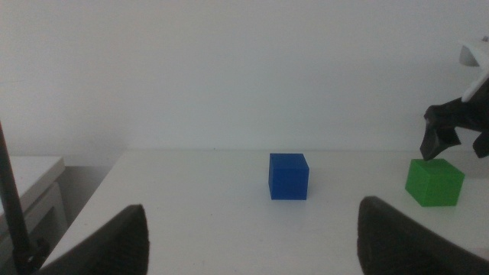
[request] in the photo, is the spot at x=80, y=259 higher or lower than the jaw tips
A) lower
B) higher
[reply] A) lower
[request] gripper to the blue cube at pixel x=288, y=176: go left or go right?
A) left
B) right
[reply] B) right
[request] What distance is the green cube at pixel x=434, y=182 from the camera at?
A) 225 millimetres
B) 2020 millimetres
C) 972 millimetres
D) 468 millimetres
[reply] D) 468 millimetres
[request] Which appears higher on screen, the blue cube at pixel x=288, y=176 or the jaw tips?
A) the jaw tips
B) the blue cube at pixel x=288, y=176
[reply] B) the blue cube at pixel x=288, y=176
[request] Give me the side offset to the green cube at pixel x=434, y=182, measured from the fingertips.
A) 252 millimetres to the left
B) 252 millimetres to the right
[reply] B) 252 millimetres to the right
